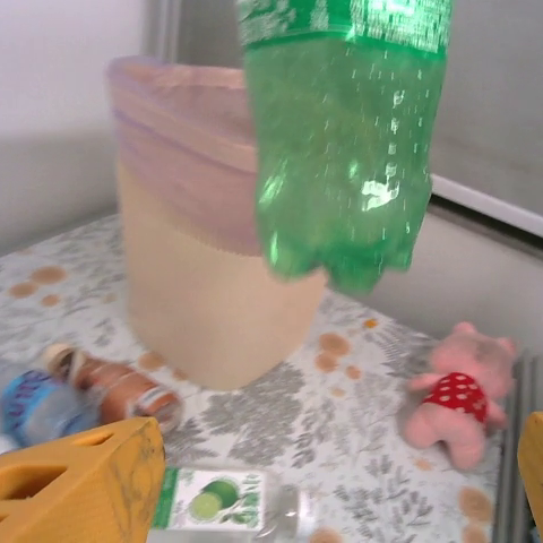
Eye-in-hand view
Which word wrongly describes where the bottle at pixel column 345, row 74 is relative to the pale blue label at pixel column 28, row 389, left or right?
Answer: Left
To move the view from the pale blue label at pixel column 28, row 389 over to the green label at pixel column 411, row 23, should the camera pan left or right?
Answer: Right
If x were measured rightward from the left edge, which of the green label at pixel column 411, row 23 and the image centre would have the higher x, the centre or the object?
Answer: The object
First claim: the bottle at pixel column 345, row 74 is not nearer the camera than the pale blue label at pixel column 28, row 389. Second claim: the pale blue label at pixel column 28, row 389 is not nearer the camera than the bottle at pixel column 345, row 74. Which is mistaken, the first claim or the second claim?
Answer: The first claim
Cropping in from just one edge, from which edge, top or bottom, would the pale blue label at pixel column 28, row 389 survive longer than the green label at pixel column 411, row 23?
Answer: Top
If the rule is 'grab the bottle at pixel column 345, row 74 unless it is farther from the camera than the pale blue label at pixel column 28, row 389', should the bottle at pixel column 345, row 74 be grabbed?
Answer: Yes
